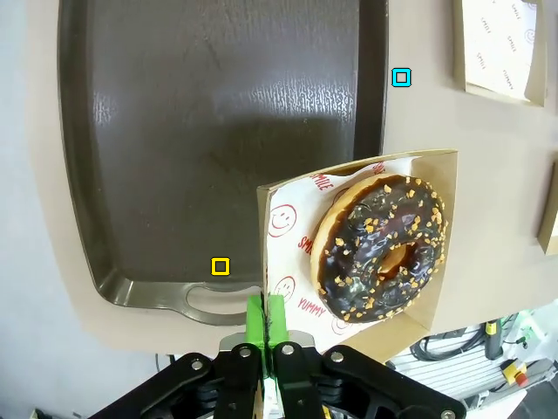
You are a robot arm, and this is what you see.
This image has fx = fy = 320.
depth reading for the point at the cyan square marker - 265 millimeters
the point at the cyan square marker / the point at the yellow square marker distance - 263 millimeters
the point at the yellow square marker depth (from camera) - 324 millimeters
